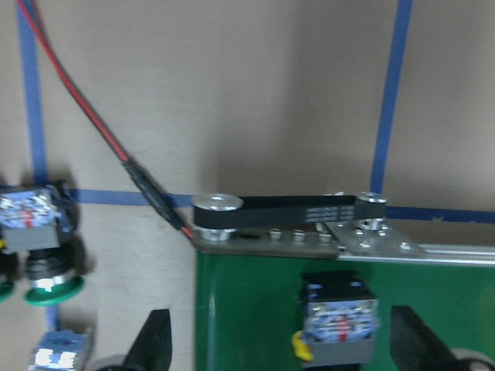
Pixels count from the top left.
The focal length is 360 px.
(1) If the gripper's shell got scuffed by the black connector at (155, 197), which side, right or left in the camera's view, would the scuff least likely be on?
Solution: right
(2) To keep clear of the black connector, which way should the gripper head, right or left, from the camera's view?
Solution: right
